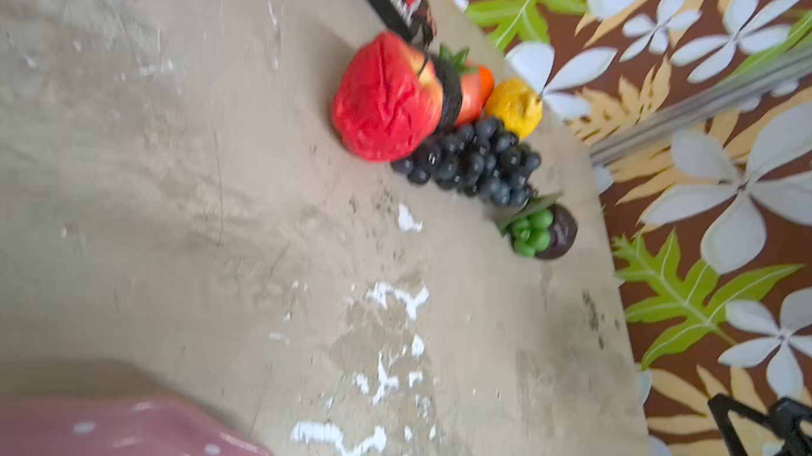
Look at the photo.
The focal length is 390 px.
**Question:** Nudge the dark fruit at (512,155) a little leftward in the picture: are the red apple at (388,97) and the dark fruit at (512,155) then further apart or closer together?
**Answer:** closer together

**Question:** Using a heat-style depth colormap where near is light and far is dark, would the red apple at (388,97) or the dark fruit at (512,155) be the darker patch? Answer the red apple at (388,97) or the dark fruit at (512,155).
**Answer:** the dark fruit

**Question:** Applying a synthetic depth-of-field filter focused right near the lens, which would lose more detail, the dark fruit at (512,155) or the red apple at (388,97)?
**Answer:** the dark fruit

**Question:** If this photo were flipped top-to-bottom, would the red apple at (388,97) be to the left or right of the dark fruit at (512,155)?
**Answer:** left

